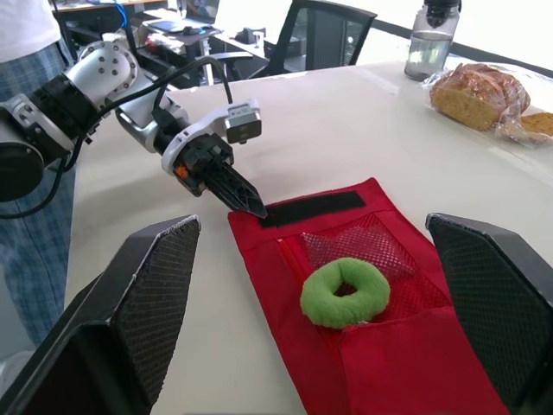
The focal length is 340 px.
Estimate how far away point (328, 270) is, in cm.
29.0
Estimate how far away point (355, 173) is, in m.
0.440
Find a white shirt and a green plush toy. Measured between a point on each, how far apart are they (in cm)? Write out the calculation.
White shirt: pixel (29, 28), depth ~ 55.7 cm
Green plush toy: pixel (329, 310), depth ~ 26.2 cm
Gap in the image plane ~ 59.4 cm
Depth gap = 55.7 - 26.2 = 29.5 cm
Straight-line distance = sqrt(gap in the image plane**2 + depth gap**2) = sqrt(59.4**2 + 29.5**2) = 66.3 cm
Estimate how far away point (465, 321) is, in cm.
8.2
